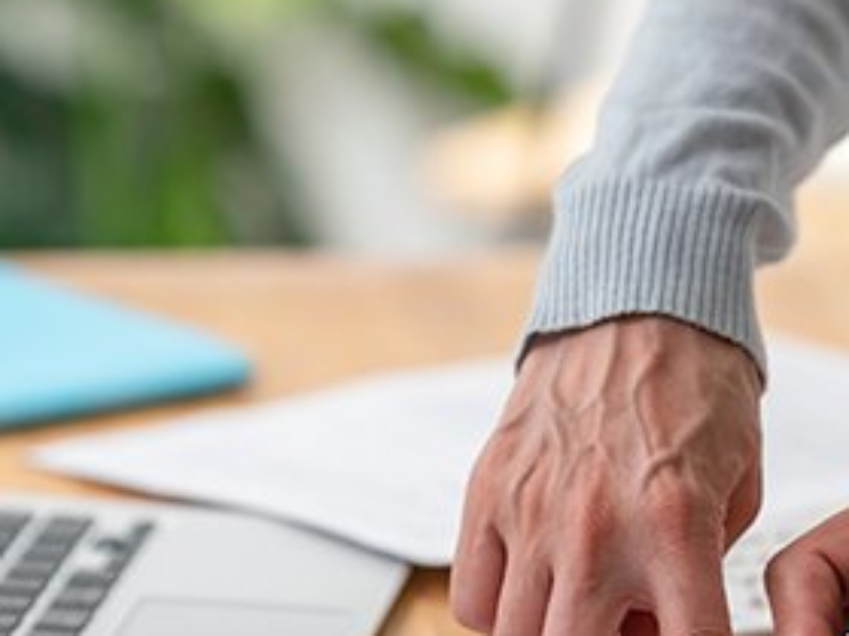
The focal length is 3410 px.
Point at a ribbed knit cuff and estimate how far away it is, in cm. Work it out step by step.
Position in the image: (652, 260)
Endpoints: (546, 260), (756, 263)
Apparent size = sqrt((756 - 546)^2 + (263 - 260)^2) = 210 px
Real size ≈ 6.4 cm
Distance from the camera = focal length * real size / apparent size = 3410 * 6.4 / 210 = 103.9 cm
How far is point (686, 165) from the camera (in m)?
1.06
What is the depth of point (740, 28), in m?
1.10
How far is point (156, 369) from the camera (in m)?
1.25
